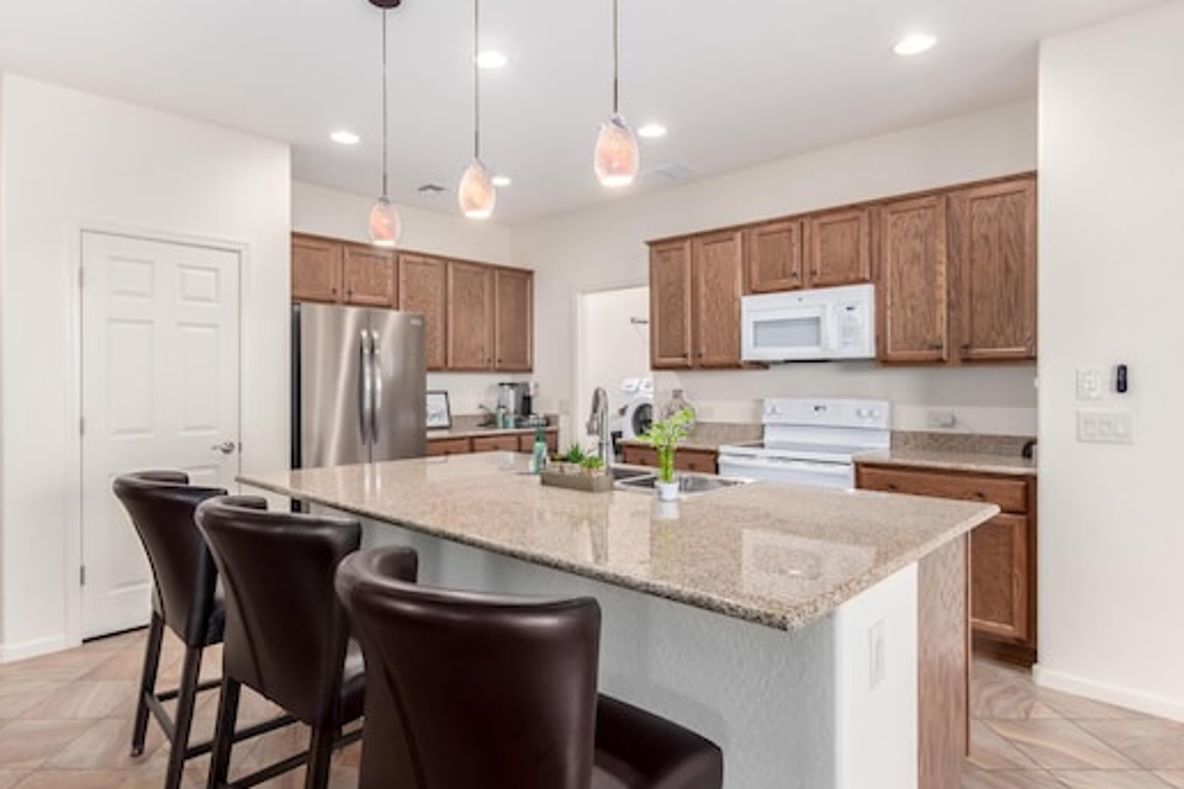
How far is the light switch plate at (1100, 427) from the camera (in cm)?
279.9
